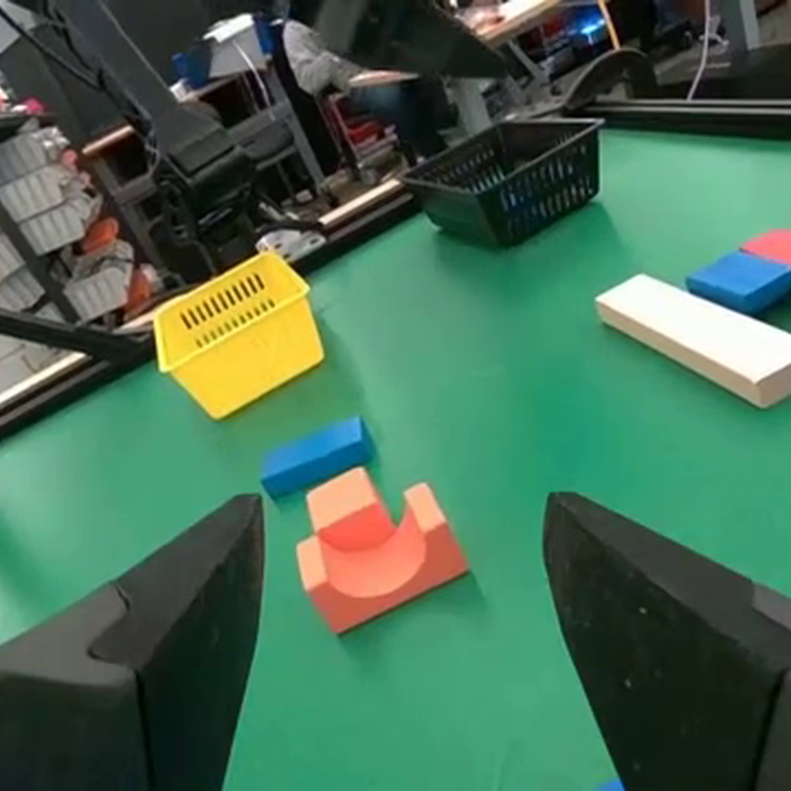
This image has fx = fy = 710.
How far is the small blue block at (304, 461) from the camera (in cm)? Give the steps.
Actual size: about 6.5 cm
Edge pixels: (262, 479), (370, 435)
Size in pixels = sqrt((370 - 262)^2 + (479 - 435)^2) = 117 px
Depth = focal length * actual size / size in pixels = 710 * 6.5 / 117 = 39.4 cm
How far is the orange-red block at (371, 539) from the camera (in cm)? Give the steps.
Actual size: about 6.2 cm
Edge pixels: (301, 574), (437, 507)
Size in pixels = sqrt((437 - 301)^2 + (574 - 507)^2) = 152 px
Depth = focal length * actual size / size in pixels = 710 * 6.2 / 152 = 29.0 cm
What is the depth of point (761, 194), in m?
0.442
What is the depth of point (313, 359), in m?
0.514
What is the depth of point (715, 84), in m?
2.617
